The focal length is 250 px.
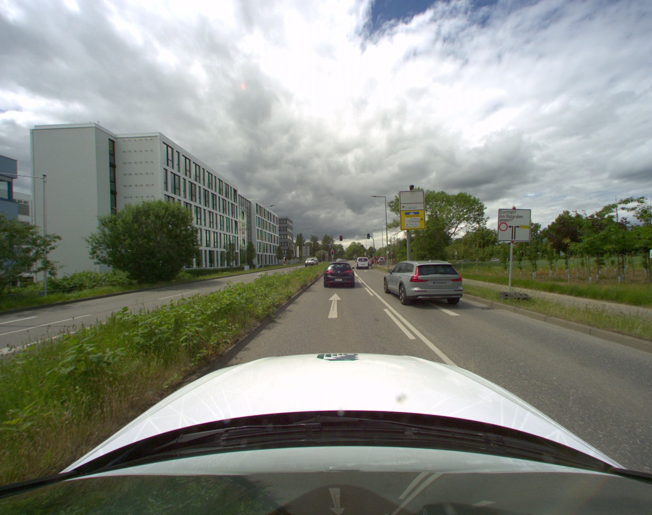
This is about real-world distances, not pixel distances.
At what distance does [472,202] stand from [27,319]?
41.7 m

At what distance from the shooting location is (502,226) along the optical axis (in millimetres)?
7601

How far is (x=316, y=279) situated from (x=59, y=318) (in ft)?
41.2

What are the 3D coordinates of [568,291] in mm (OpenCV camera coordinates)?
(13174, 1820, 13161)

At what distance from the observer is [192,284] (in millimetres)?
18390

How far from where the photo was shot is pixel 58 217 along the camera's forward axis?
31799 mm

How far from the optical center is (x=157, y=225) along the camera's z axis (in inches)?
640

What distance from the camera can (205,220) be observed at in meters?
44.5

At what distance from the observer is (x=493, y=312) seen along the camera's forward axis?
6698 millimetres

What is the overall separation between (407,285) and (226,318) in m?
5.37

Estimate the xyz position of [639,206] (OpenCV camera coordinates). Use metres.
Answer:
(19.86, -3.19, 15.23)

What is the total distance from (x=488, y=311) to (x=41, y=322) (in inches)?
494

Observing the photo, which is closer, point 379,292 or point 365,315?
point 365,315

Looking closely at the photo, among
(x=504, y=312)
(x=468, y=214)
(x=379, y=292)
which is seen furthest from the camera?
(x=468, y=214)

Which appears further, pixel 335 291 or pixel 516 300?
pixel 335 291

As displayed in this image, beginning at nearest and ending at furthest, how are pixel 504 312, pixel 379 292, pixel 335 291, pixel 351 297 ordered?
pixel 504 312, pixel 351 297, pixel 379 292, pixel 335 291

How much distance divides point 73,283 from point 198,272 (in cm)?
2220

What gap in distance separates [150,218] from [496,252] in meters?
31.2

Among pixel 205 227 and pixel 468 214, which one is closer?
pixel 468 214

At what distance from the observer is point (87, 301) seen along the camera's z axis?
1150 centimetres

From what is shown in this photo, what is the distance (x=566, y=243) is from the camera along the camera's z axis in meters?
17.9

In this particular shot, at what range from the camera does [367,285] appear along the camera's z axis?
14818mm

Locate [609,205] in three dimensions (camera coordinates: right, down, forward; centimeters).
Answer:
(1736, -313, 1480)
